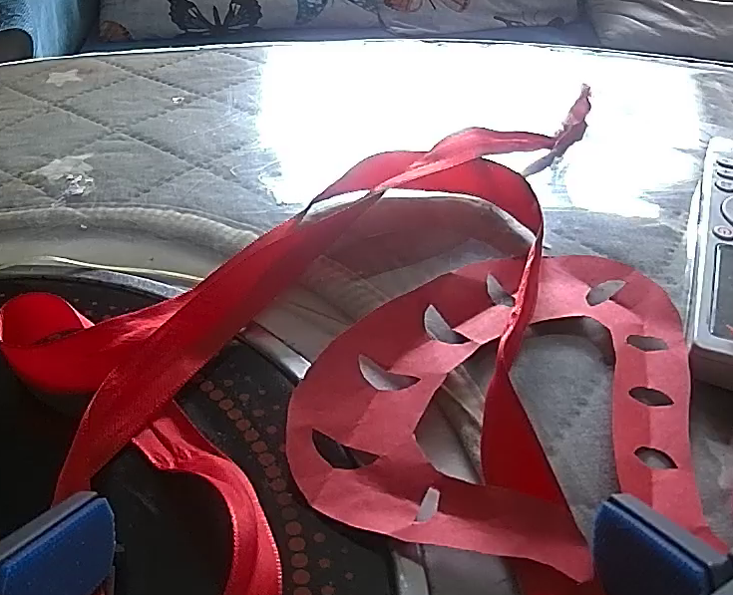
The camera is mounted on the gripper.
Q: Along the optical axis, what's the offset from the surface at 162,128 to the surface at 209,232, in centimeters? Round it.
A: -7cm.
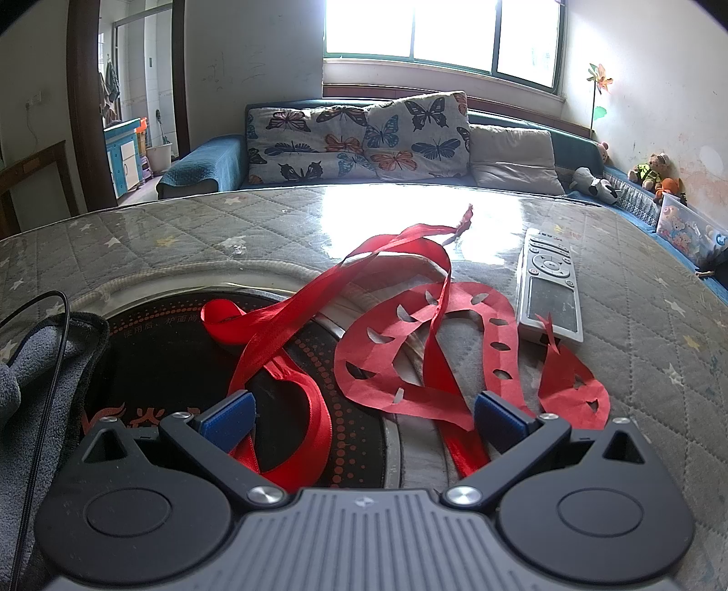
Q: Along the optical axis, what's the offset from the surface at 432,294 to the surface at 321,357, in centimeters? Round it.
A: -5cm.
